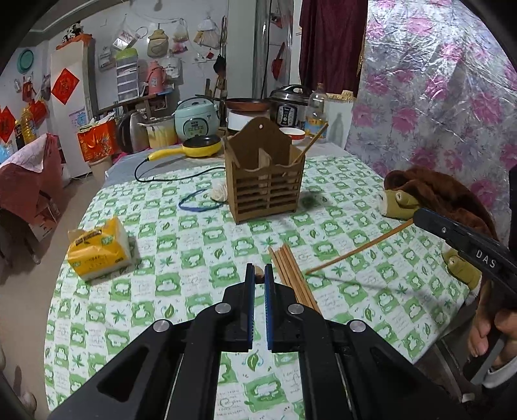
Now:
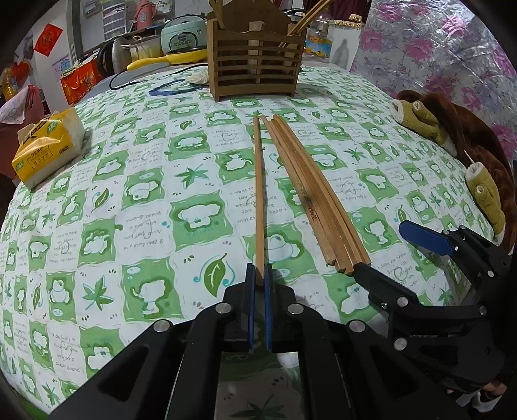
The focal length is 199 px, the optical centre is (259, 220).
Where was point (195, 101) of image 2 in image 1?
[220, 223]
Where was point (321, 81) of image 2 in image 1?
[318, 181]
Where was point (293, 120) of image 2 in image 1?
[295, 244]
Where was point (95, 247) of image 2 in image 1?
hidden
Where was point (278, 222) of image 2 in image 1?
hidden
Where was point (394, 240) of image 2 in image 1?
hidden
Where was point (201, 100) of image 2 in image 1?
[225, 222]
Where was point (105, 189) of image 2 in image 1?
[170, 305]
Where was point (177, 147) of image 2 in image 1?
[217, 276]
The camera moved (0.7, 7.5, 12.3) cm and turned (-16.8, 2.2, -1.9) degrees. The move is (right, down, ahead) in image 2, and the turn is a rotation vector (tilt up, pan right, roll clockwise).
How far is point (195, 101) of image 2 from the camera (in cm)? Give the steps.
In image 1: (220, 223)
Lens distortion: too large to triangulate
Depth ≈ 25.8 cm
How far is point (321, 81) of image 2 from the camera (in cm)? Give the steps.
In image 1: (318, 181)
Lens distortion: too large to triangulate
Depth ≈ 37.7 cm
